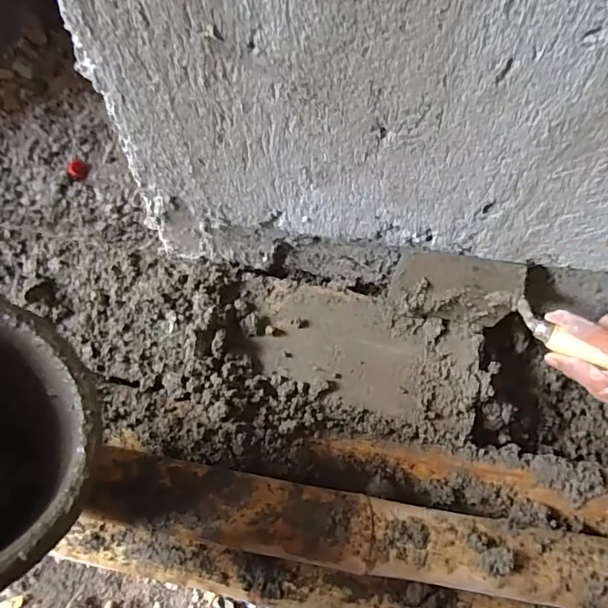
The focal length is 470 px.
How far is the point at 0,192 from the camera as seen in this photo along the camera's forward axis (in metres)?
0.829

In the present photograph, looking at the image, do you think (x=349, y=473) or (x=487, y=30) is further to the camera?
(x=349, y=473)

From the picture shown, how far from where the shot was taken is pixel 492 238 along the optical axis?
485mm

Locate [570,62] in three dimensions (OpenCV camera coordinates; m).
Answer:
(0.166, -0.147, 0.327)

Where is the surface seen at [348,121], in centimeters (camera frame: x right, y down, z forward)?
(3.3, -13.8, 39.0)

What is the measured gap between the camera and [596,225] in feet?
1.464

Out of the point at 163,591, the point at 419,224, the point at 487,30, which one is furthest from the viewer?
the point at 163,591

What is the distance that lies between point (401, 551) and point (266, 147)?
39.2cm

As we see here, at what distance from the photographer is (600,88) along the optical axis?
13.30 inches

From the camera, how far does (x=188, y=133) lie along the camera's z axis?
42.4cm

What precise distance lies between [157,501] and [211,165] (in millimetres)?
326

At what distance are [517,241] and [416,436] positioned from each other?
0.233 m

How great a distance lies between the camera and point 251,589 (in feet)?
1.467

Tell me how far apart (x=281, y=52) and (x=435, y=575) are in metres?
0.464

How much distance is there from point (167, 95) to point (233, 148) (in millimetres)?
67

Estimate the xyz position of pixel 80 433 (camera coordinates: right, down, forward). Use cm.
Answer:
(-16.4, 9.5, 32.1)

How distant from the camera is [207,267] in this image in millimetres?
590

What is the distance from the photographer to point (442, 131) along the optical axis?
1.262 ft

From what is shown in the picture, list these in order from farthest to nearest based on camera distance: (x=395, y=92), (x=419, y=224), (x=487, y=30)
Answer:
(x=419, y=224), (x=395, y=92), (x=487, y=30)

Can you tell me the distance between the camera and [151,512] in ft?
1.389

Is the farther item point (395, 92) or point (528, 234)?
point (528, 234)

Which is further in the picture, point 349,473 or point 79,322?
point 79,322

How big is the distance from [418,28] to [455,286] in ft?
0.942
